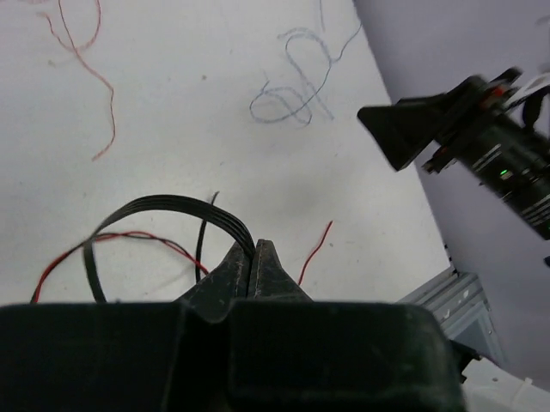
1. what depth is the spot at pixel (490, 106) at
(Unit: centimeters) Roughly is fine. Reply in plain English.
The spot at pixel (490, 106) sits 27 centimeters from the camera.
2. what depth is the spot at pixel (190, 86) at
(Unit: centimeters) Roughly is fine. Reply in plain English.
The spot at pixel (190, 86) sits 52 centimeters from the camera.
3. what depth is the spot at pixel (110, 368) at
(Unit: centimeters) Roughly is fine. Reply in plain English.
The spot at pixel (110, 368) sits 3 centimeters from the camera.
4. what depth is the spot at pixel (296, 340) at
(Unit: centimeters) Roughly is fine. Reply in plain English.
The spot at pixel (296, 340) sits 3 centimeters from the camera.
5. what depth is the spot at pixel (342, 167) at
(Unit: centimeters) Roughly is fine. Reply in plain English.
The spot at pixel (342, 167) sits 62 centimeters from the camera.
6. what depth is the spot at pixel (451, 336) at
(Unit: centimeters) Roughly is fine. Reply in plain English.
The spot at pixel (451, 336) sits 68 centimeters from the camera.
